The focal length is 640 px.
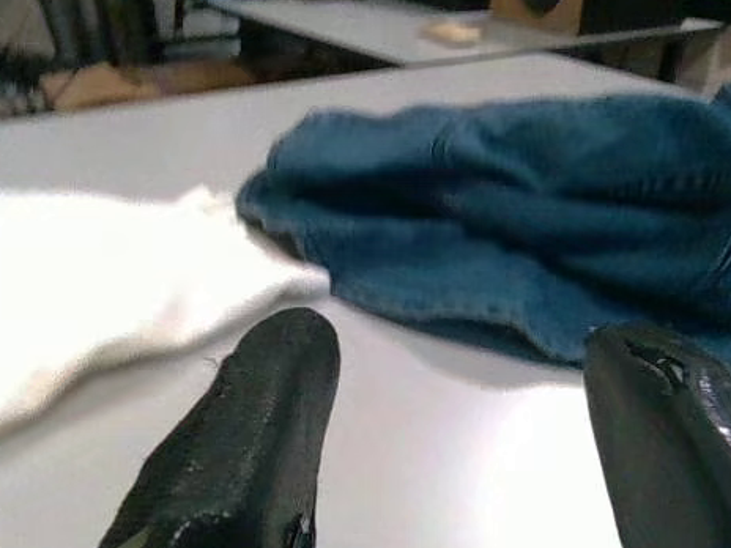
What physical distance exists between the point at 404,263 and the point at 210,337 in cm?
11.7

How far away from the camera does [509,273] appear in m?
0.35

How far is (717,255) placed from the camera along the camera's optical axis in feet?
0.95

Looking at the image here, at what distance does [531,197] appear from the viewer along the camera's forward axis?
357 millimetres

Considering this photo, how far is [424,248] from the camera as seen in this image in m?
0.39

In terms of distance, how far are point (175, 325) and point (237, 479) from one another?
26.6 centimetres

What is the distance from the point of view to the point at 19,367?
271mm

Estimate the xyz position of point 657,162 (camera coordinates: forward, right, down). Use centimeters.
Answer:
(31.6, 14.8, -5.6)

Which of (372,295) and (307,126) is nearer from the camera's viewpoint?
(372,295)

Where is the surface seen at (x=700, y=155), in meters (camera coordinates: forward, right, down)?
(0.302, 0.163, -0.058)

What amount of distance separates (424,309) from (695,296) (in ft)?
0.44

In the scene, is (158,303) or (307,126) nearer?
(158,303)

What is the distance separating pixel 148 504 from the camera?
0.200 ft

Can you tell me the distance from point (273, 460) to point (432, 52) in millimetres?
932

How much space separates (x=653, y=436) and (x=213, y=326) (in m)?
0.28

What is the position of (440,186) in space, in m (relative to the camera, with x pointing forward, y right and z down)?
(0.404, 0.048, -0.055)

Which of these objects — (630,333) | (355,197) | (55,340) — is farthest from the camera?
(355,197)

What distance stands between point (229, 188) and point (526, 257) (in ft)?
0.81

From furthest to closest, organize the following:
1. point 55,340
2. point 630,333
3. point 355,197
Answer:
point 355,197 → point 55,340 → point 630,333

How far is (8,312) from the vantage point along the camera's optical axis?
11.53 inches

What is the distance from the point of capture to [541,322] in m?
0.31

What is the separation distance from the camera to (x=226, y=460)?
6.3 cm

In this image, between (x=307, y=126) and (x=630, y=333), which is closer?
(x=630, y=333)
